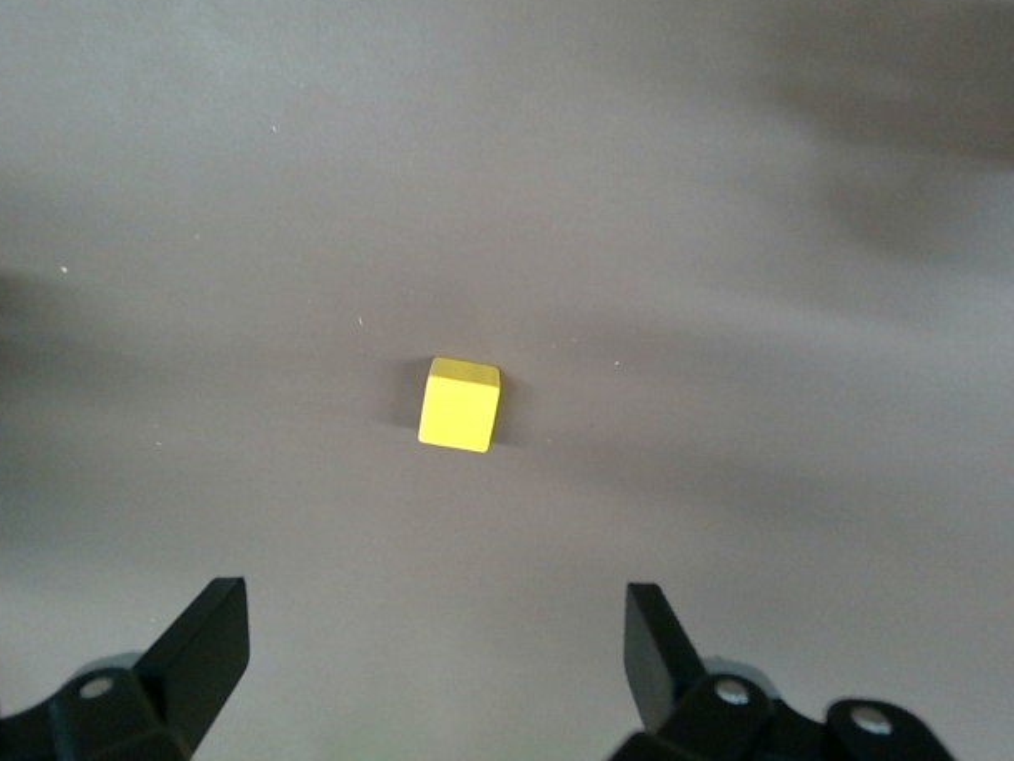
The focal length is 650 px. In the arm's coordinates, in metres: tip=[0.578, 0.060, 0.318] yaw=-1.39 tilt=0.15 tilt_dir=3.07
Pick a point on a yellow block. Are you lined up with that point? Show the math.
Yellow block: pixel (460, 398)
Spot straight below the gripper: (482, 331)
Gap right in the image ≈ -0.014 m
Gap up in the image ≈ -0.036 m
Image right, in the arm's axes = (cos(yaw), sin(yaw)) = (cos(-1.39), sin(-1.39)) = (0.180, -0.984)
Image up, in the arm's axes = (-sin(yaw), cos(yaw)) = (0.984, 0.180)
Move = gap right * image right + gap up * image up = -0.014 * (0.180, -0.984) + (-0.036) * (0.984, 0.180) = (-0.038, 0.007) m
Target = tip + move = (0.578, 0.060) + (-0.038, 0.007) = (0.540, 0.067) m
Length of the move = sqrt((-0.038)^2 + 0.007^2) = 0.039 m
Lined up (within 0.02 m)? 0.039 >= 0.02, so no
